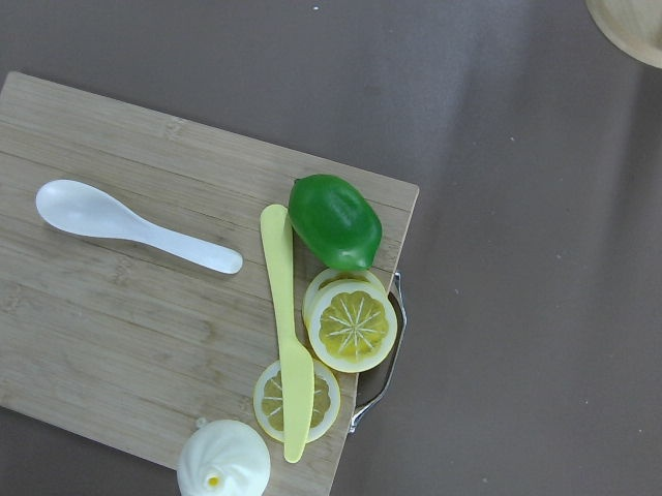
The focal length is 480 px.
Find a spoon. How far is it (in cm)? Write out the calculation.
Location: (74, 207)
Endpoints: (36, 196), (241, 257)
Span in the image = sqrt((241 - 36)**2 + (257 - 196)**2) = 214 px
True span ~ 15.1 cm
Depth = focal length * true span / span in the image = 480 * 15.1 / 214 = 33.9 cm
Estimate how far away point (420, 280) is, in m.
0.348
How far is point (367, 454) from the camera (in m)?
0.336
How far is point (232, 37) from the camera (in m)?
0.378
